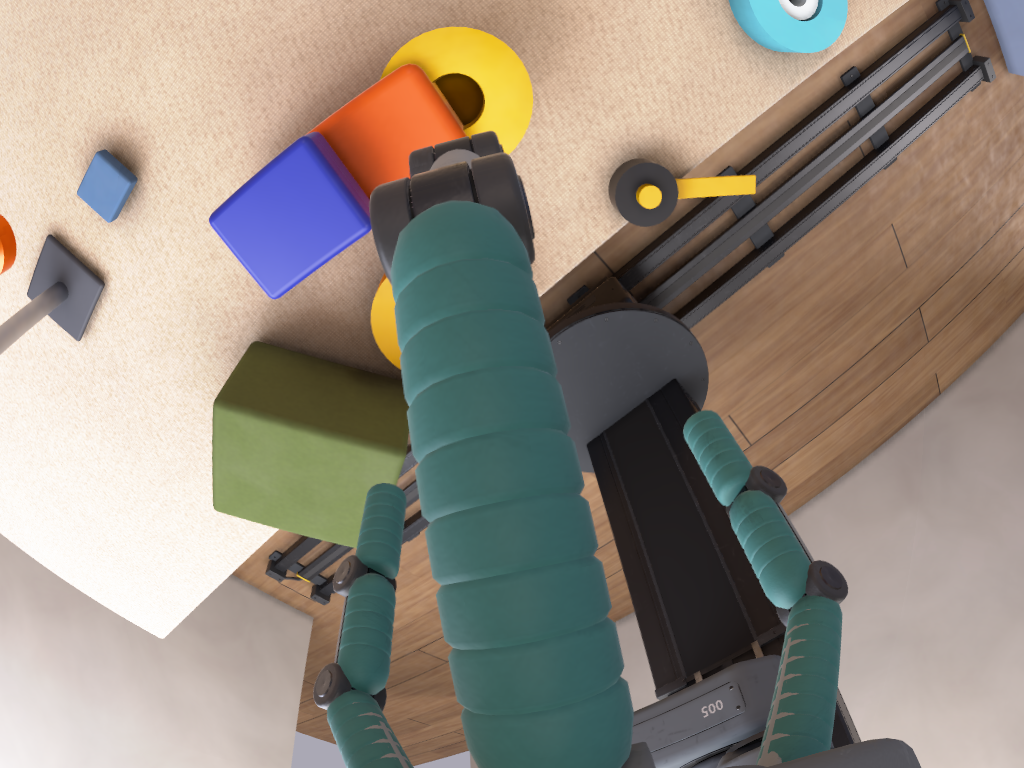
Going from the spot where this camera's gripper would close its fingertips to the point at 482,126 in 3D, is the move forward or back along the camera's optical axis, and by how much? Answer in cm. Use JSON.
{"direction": "forward", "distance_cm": 14.1}

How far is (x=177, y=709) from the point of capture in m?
1.225

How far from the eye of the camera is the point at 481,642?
3.9cm

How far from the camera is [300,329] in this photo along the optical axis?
47.0cm

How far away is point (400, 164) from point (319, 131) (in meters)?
0.059

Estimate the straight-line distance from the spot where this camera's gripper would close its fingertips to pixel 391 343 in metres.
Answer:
0.295

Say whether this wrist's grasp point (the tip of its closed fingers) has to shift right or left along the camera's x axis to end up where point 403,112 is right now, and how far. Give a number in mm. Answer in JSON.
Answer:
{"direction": "left", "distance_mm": 72}

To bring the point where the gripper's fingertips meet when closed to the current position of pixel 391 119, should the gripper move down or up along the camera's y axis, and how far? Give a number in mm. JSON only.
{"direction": "up", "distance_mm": 168}

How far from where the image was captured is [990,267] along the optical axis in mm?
1286

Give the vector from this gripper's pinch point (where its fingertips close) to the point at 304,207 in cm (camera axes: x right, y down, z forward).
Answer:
(-13.0, -10.8, 11.5)

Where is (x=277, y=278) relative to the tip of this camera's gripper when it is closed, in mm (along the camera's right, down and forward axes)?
(-156, -69, 138)

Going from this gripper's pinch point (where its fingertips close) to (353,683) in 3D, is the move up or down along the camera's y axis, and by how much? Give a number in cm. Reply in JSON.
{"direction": "down", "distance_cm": 8.5}

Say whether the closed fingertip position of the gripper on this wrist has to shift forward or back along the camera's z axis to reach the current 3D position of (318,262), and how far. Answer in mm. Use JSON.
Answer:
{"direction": "forward", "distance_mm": 136}

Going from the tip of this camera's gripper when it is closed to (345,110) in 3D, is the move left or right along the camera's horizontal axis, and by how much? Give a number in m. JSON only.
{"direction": "left", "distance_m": 0.110}

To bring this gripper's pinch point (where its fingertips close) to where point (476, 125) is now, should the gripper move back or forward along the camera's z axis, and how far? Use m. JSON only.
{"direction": "forward", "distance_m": 0.140}

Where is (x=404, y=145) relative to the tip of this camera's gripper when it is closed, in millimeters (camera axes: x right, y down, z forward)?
(-73, -153, 133)

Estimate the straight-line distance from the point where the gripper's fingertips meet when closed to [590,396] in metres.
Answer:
0.960

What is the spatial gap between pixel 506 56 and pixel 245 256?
0.696ft

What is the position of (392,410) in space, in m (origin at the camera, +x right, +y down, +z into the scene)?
(-0.107, 0.024, 0.461)

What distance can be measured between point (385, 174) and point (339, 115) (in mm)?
51
